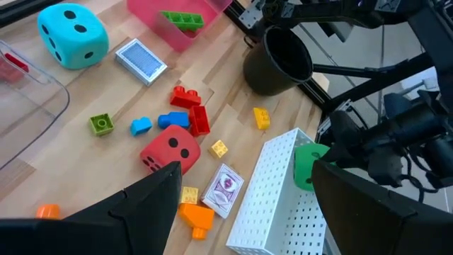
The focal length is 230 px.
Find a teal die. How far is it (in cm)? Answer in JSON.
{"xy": [73, 32], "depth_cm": 37.3}
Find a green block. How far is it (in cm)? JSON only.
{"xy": [101, 123], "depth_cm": 41.1}
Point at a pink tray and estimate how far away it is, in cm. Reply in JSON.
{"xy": [161, 27], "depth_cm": 53.7}
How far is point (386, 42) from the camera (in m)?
4.226
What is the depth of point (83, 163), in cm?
38.8
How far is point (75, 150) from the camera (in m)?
0.388
